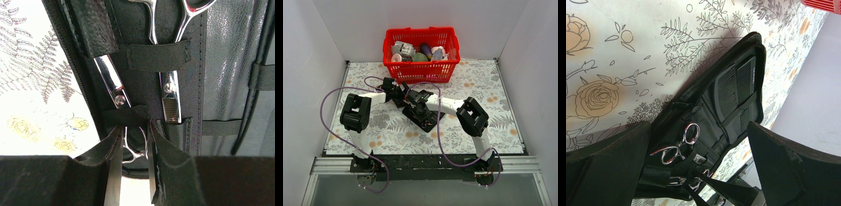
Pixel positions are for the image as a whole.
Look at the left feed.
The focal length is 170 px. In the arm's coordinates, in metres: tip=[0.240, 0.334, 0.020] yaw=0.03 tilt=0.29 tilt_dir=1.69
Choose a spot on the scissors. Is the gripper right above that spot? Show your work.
Scissors: at (112, 81)
Going straight down, the gripper lands at: (136, 126)
Error right in the picture ≈ -0.016 m
Error up in the picture ≈ 0.046 m
Picture right, in the arm's axes = (cos(yaw), sin(yaw)) = (cos(0.03), sin(0.03)) = (1.000, 0.030)
Picture up, in the arm's axes = (-sin(yaw), cos(yaw)) = (-0.030, 1.000)
Move = error right × picture right + error up × picture up = -0.016 × (1.000, 0.030) + 0.046 × (-0.030, 1.000) = (-0.017, 0.046) m
Goal = tip + move = (0.240, 0.334) + (-0.017, 0.046) = (0.223, 0.380) m
Distance to move = √((-0.017)² + 0.046²) = 0.049 m
Lined up (within 0.02 m)? 0.049 ≥ 0.02, so no
